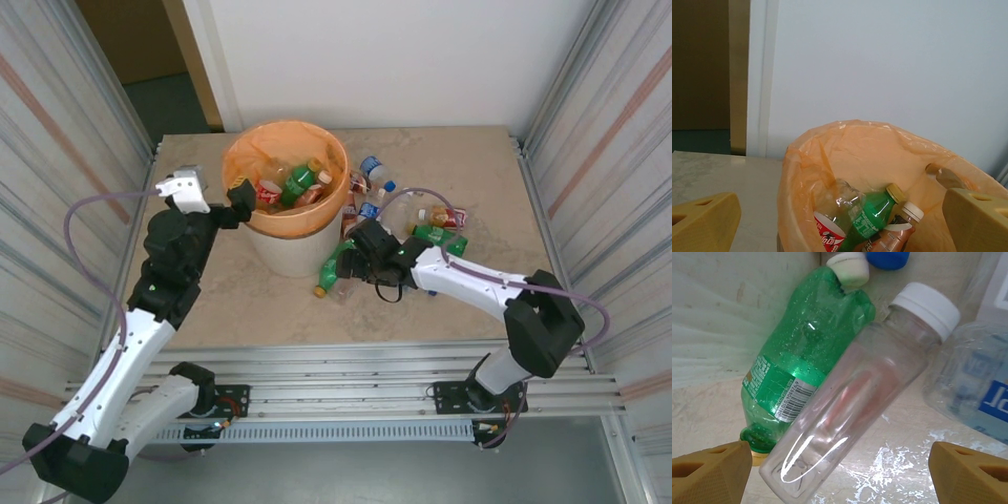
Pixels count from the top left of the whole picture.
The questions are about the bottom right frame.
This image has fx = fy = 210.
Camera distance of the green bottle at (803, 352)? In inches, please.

The green bottle at (803, 352) sits about 5 inches away.

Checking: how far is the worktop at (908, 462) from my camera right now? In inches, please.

Estimated at 7 inches.

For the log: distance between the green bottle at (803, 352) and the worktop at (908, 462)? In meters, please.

Around 0.12 meters, point to point.

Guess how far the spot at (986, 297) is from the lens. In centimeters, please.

Estimated at 11 centimeters.

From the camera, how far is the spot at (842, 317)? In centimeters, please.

Roughly 13 centimeters.

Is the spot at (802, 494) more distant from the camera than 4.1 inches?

yes

